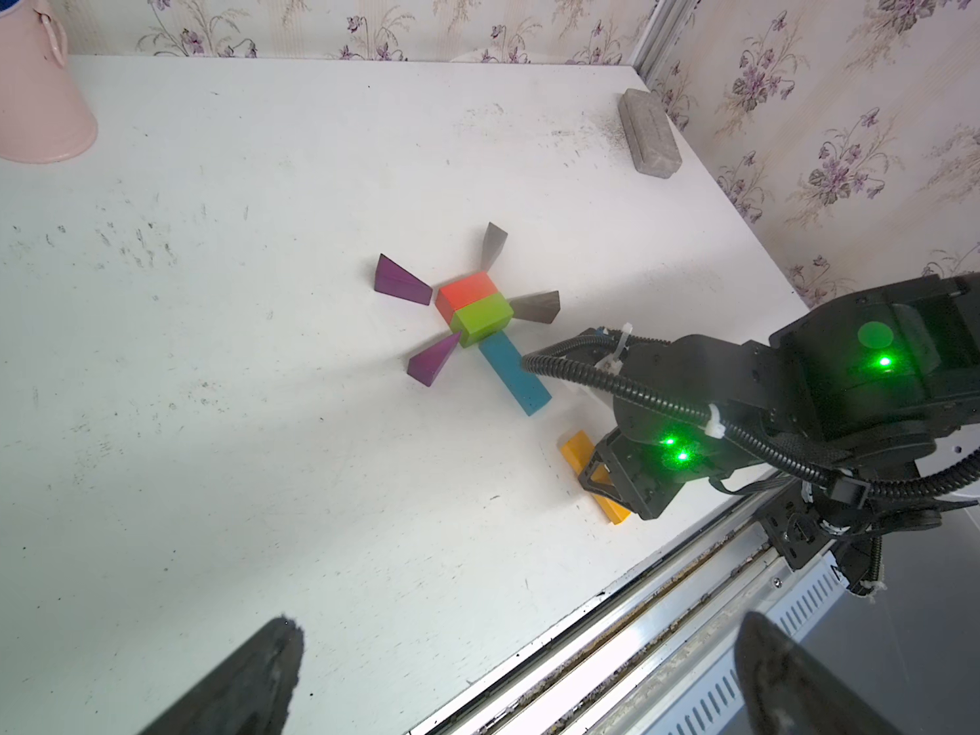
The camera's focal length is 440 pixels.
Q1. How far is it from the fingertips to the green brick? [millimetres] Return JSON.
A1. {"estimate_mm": 384}

